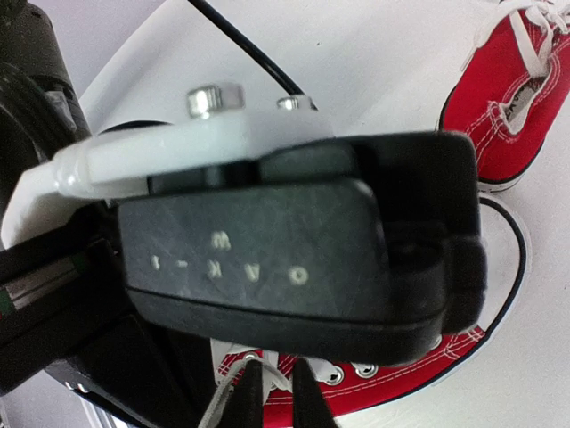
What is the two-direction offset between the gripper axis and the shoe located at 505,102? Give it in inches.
Right by 4.2 in / up by 3.4 in.
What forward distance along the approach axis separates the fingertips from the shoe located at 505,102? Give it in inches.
~2.5 in.
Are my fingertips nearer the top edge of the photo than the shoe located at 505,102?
No.
